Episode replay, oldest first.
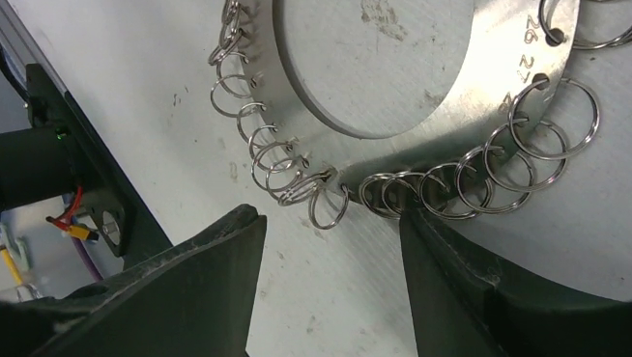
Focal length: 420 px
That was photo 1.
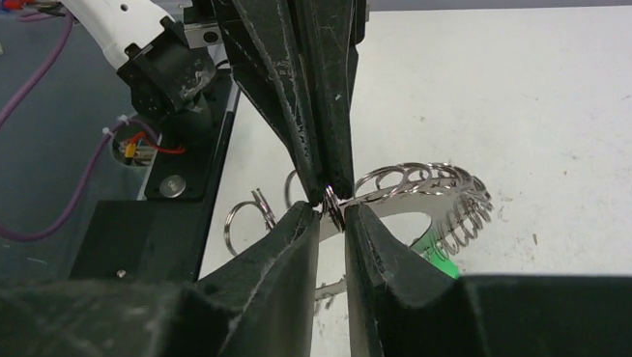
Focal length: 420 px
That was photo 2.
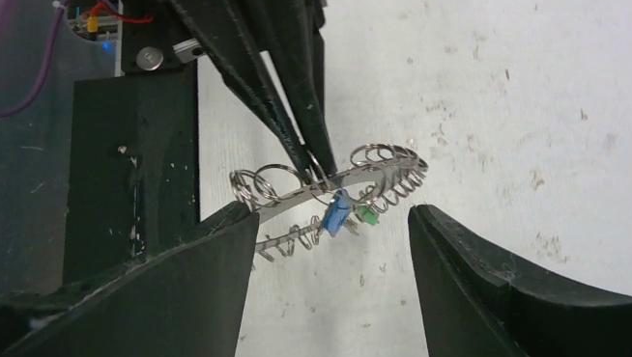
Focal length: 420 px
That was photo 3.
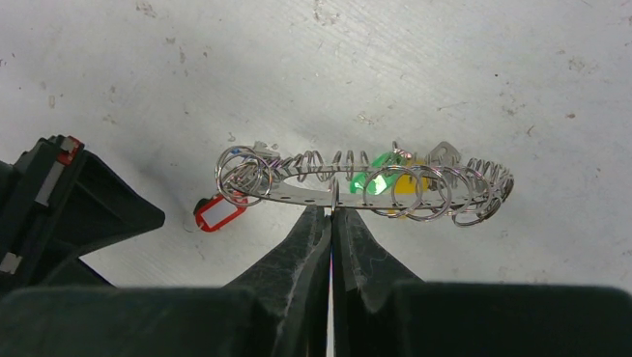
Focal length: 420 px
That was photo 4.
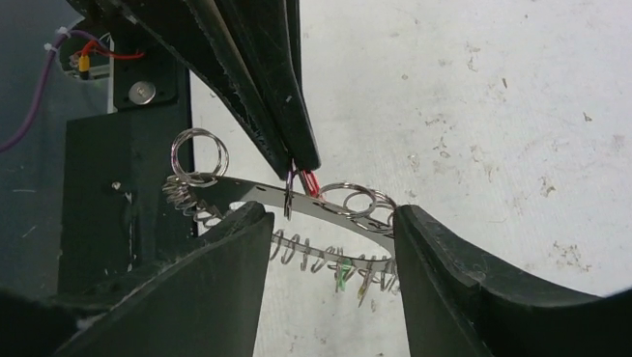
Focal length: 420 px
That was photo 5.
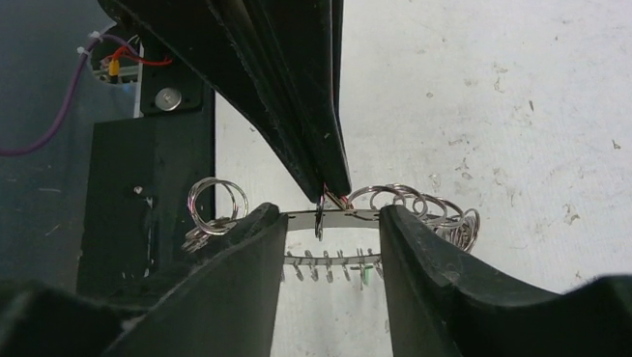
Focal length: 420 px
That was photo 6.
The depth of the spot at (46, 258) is 436 mm.
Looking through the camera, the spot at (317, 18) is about 95 mm away.
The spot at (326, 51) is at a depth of 102 mm.
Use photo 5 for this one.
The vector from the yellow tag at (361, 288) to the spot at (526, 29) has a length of 353 mm.
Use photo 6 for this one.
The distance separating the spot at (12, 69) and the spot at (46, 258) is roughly 251 mm.
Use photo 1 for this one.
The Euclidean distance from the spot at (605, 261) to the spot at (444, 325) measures 59 mm.
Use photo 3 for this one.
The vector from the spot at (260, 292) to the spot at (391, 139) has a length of 204 mm.
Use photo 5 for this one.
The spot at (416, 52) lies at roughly 470 mm from the camera.
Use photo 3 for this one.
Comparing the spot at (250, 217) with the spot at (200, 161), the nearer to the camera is the spot at (250, 217).
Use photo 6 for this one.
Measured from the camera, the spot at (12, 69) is 523 mm away.
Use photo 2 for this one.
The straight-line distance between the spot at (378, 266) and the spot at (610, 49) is 658 mm.
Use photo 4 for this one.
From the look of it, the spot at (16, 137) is 396 mm from the camera.
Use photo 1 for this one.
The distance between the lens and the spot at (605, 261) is 114 mm.
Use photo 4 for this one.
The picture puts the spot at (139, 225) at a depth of 300 mm.
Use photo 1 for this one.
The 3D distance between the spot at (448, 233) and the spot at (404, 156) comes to 48 mm.
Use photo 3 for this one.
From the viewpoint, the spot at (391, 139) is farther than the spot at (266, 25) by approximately 288 mm.
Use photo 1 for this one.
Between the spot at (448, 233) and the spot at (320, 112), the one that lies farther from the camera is the spot at (320, 112).
